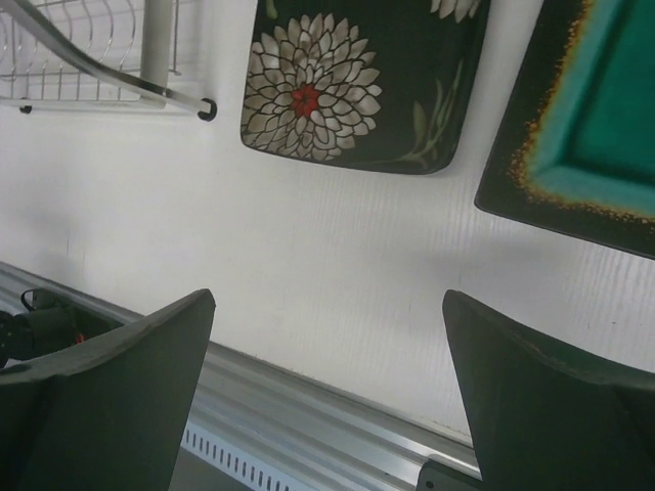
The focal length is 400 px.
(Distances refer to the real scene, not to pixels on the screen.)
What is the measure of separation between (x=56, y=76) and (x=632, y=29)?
62.4 cm

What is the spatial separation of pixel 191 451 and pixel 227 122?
0.381 m

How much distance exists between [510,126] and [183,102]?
0.971ft

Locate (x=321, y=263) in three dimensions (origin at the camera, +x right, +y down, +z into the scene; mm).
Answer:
(-6, 12, 371)

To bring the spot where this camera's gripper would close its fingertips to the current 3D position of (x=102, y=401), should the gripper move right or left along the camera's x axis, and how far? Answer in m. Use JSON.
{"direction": "left", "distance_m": 0.044}

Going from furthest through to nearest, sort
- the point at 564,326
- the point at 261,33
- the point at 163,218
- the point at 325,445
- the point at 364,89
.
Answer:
the point at 163,218, the point at 325,445, the point at 261,33, the point at 364,89, the point at 564,326

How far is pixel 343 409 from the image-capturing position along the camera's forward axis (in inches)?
14.52

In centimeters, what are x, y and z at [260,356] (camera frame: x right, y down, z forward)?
(-7.1, 11.0, 41.5)

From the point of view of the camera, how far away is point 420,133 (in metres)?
0.295

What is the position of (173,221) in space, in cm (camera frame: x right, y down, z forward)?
(-18.1, -3.4, 46.5)

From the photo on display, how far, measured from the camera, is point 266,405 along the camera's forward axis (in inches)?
16.19

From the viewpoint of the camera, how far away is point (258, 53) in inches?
13.86

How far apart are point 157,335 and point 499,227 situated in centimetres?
26.0

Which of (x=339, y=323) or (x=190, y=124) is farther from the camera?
(x=190, y=124)

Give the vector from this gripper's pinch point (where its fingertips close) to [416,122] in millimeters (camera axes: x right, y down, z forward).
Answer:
(67, -114, 149)

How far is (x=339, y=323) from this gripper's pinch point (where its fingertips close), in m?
0.223

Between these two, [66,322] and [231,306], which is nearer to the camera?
[231,306]

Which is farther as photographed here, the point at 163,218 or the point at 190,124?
the point at 163,218

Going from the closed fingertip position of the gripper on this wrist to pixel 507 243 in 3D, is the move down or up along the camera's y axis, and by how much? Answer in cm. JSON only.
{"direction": "up", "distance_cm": 2.3}

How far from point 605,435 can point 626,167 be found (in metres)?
0.248

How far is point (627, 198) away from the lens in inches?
9.66

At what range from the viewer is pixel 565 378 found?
0.072 meters

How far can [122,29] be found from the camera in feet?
1.594

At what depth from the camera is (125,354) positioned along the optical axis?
0.087m

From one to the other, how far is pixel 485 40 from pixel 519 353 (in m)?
0.277

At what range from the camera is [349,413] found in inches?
14.41

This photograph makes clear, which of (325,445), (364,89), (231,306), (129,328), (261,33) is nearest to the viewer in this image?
(129,328)
